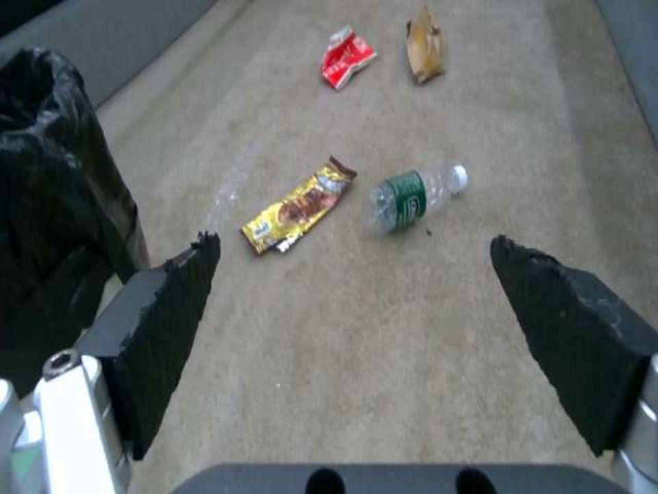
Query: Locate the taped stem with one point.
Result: no taped stem in view
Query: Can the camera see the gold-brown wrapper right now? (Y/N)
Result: Y
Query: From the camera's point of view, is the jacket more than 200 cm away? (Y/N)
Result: jacket not found
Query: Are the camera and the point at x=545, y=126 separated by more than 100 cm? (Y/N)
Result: N
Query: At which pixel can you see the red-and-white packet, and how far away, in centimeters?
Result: x=347, y=56, 85 cm
